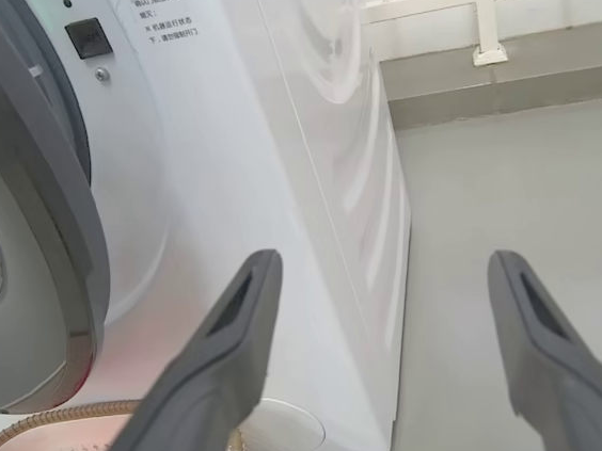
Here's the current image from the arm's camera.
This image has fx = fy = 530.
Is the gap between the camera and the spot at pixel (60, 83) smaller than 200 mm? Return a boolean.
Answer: False
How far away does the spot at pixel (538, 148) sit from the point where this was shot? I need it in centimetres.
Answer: About 88 cm from the camera.
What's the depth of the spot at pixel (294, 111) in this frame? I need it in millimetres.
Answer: It's 363 mm away.
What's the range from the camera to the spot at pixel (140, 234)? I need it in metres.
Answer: It's roughly 0.41 m from the lens.
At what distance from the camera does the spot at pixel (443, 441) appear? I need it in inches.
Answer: 21 in from the camera.
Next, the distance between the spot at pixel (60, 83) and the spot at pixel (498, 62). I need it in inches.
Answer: Looks like 38 in.
